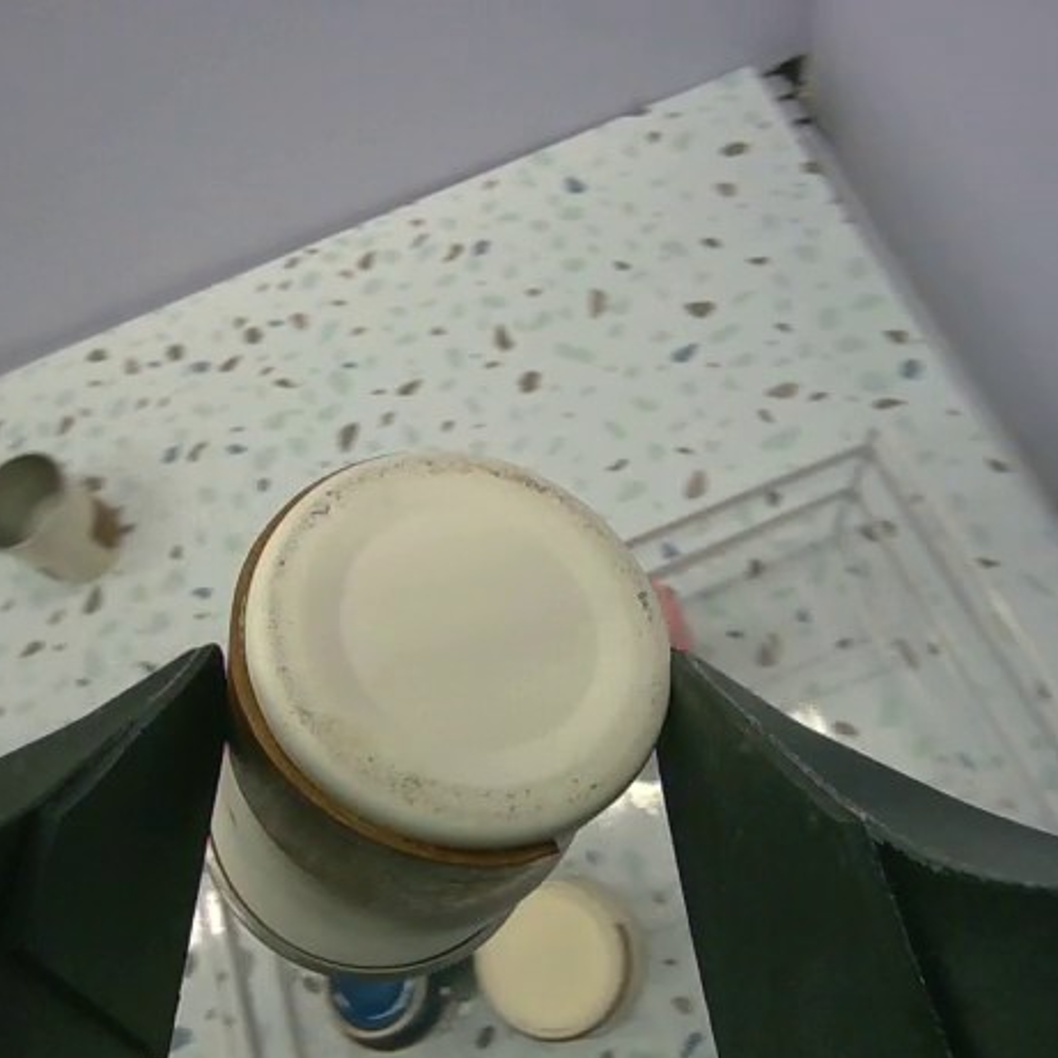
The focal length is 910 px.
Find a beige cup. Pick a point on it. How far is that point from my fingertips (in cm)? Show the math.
Where the fingertips would meet: at (441, 673), depth ≈ 14.9 cm
Beige cup: at (60, 510), depth ≈ 62.4 cm
Forward = object depth - fingertip depth = 62.4 - 14.9 = 47.5 cm
Right of the fingertips ≈ -26.8 cm
Down from the fingertips ≈ -5.5 cm
Straight-line distance = √(forward² + right² + down²) = √(47.5² + (-26.8)² + (-5.5)²) = 54.8 cm
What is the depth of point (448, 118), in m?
0.694
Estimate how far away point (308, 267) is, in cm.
75.2
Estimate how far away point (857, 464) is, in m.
0.573
